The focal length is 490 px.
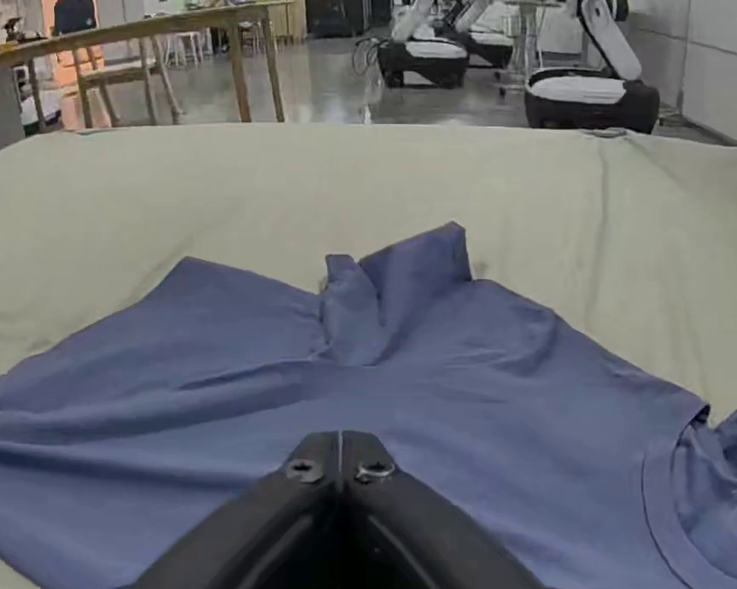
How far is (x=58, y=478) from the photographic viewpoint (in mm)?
269

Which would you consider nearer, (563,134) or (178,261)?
(178,261)

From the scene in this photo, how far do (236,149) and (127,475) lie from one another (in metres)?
0.74

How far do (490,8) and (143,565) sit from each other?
524.8 centimetres

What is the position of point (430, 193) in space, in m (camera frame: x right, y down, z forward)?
(0.089, -0.142, 0.672)

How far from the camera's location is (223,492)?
0.901 feet

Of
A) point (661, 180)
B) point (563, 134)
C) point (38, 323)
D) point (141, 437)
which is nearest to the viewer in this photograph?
point (141, 437)

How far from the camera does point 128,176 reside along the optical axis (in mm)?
792

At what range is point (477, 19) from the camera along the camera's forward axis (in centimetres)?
425.1

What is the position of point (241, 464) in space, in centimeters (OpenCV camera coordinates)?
(-7.8, 10.9, 29.0)

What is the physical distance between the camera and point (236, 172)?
0.77 meters

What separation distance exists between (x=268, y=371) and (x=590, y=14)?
8.128ft

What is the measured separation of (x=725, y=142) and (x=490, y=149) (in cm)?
246.4

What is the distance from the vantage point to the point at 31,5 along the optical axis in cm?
531.8

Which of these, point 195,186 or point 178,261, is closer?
point 178,261

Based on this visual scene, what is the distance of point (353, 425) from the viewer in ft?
1.03

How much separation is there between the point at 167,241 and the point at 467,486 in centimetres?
46.0

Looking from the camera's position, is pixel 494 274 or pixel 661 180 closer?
pixel 494 274

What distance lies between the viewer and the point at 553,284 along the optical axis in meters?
0.47

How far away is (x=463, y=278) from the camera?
0.46 metres

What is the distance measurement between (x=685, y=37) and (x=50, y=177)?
3.44 metres

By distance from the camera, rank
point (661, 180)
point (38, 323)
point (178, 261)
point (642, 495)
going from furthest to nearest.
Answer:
point (661, 180) → point (178, 261) → point (38, 323) → point (642, 495)

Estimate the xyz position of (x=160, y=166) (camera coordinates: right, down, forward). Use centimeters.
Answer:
(-38.6, -23.1, 82.3)
